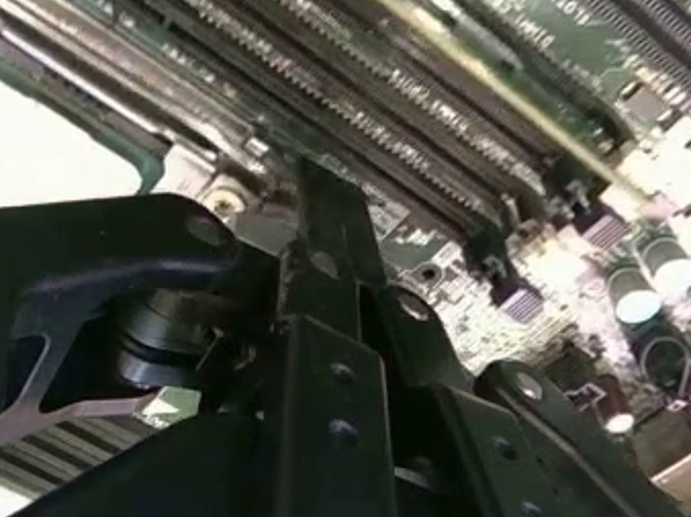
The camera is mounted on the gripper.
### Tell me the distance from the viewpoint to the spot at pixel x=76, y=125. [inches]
5.7 in

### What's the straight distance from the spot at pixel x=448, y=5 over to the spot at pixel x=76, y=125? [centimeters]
7.0 cm

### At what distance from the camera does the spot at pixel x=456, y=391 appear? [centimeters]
10.3 cm

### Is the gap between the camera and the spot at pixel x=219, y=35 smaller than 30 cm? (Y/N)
Y

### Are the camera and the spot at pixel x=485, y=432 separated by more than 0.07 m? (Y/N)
Y

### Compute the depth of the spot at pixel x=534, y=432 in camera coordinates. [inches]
4.4 in

